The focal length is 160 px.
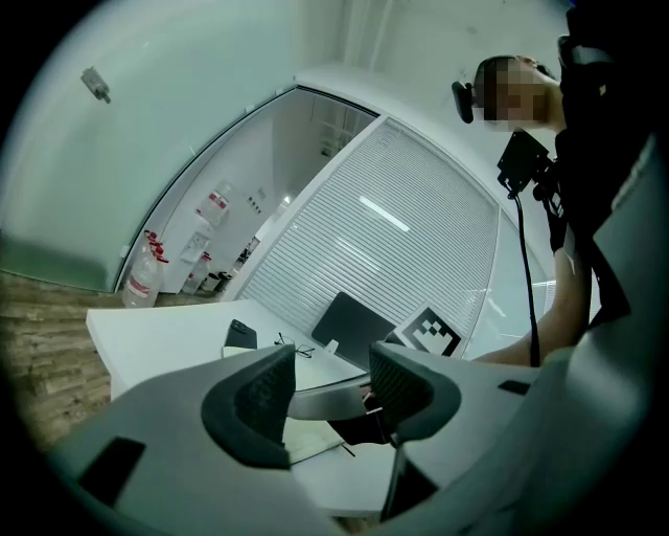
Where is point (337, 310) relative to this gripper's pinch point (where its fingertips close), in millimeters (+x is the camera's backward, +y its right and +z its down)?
(-534, 12, 133)

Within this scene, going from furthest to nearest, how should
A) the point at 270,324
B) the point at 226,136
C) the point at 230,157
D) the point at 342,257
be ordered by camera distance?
1. the point at 230,157
2. the point at 226,136
3. the point at 342,257
4. the point at 270,324

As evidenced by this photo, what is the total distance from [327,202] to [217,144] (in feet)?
4.293

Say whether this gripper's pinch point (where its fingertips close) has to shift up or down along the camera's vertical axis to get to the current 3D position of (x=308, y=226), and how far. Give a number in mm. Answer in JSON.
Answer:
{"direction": "up", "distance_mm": 247}

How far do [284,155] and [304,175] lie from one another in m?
0.950

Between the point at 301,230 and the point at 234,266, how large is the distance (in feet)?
8.521

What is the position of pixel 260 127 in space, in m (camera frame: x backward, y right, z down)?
(-1.315, -0.789, -1.534)

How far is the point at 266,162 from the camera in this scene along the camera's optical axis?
180.0cm

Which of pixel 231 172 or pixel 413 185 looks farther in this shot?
pixel 231 172

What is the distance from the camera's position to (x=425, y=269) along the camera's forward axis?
77.6cm

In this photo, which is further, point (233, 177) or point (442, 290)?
point (233, 177)

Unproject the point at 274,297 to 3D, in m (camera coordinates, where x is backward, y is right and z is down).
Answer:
(-0.680, -0.261, 0.144)

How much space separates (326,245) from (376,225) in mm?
286

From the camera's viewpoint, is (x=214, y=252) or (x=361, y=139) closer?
(x=361, y=139)

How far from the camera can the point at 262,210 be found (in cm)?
245.6

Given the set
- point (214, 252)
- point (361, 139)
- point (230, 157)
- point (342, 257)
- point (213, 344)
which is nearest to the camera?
point (213, 344)

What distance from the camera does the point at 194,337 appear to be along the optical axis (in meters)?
0.207

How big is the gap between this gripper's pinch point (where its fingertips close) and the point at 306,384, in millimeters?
291

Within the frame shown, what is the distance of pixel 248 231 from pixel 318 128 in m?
2.153

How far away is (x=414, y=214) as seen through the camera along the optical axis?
0.828 meters

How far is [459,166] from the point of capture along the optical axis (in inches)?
37.50

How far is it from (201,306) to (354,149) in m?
1.090

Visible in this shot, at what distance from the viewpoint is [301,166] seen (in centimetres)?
264.4

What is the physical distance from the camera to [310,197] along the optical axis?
2.508 ft

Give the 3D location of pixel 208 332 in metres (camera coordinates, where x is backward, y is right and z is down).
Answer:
(-0.247, -0.241, 0.130)

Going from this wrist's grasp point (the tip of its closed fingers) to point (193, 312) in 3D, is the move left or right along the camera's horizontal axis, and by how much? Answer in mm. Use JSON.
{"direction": "left", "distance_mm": 299}

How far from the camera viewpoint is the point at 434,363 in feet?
0.179
